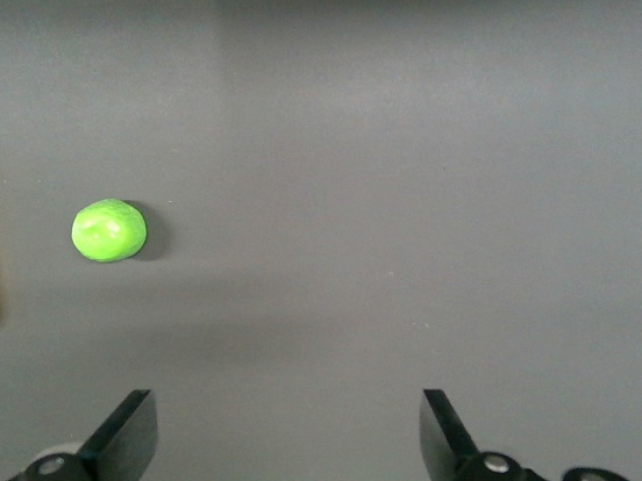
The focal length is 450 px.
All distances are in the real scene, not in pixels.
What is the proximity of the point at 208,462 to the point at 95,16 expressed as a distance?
1.961 feet

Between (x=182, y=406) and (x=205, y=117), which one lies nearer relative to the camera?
(x=205, y=117)

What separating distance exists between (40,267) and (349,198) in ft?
1.342

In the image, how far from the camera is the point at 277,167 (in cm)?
55.2

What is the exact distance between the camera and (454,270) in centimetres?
58.2

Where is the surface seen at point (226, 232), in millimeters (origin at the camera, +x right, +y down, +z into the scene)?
(-120, -9, 566)

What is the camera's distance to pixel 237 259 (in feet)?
1.880

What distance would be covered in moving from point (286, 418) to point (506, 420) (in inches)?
12.05

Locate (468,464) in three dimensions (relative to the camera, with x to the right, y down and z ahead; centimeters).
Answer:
(3.5, 5.4, 10.8)

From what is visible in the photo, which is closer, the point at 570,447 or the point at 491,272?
the point at 491,272

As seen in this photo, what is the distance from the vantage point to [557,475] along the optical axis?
645mm

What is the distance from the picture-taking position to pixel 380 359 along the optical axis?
1.982 feet

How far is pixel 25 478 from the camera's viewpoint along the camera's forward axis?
0.101 meters

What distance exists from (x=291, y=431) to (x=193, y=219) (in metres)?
0.323

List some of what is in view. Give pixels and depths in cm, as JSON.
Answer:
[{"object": "apple", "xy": [109, 229], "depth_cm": 50.1}]

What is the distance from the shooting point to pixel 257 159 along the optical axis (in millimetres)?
549

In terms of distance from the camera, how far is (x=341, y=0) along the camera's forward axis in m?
0.517

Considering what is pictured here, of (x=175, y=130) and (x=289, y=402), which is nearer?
(x=175, y=130)
